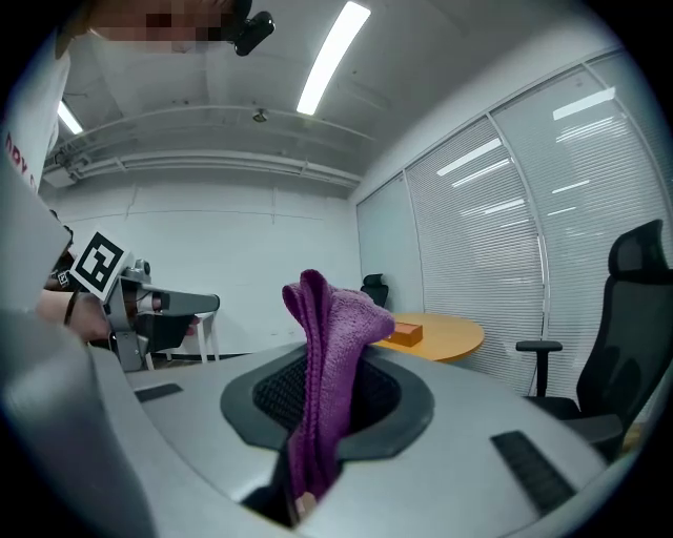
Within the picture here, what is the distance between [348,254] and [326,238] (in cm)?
49.1

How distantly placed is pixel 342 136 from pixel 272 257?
2516 mm

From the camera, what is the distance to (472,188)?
104.4 cm

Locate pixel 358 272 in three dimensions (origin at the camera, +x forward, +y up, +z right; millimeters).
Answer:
(2804, -135, 421)

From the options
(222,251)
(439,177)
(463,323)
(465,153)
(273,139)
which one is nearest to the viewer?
(463,323)

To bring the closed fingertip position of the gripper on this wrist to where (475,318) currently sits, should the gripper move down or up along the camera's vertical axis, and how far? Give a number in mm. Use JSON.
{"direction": "down", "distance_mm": 402}

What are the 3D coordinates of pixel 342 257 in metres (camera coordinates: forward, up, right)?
(2.750, 0.125, 0.136)

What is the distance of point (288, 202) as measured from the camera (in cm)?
252.7

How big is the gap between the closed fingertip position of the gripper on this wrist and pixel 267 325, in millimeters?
2431

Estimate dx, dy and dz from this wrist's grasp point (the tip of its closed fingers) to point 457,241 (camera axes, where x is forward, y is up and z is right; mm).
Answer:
(1112, 270, 1123)

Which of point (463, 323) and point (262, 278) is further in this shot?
point (262, 278)

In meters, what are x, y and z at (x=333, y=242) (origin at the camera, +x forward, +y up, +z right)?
(2.741, 0.399, -0.010)

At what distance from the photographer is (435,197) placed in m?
1.397

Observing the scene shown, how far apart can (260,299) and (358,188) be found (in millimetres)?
2459

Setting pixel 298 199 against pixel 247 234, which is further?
pixel 298 199

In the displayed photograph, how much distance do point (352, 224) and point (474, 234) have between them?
201.9 cm

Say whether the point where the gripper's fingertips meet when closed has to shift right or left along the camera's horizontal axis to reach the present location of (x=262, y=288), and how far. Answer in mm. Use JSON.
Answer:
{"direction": "left", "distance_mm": 1051}

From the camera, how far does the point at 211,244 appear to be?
6.482 feet

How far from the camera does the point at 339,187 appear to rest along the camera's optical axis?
9.803 ft

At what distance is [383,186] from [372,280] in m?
1.361

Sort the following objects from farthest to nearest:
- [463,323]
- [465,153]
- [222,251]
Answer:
[222,251] > [465,153] > [463,323]

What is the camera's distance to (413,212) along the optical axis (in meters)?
1.664

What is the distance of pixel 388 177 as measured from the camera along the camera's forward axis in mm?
1970

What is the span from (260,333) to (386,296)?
1.848 m

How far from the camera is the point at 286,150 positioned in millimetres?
2300

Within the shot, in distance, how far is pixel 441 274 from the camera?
1377mm

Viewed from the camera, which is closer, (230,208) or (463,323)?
(463,323)
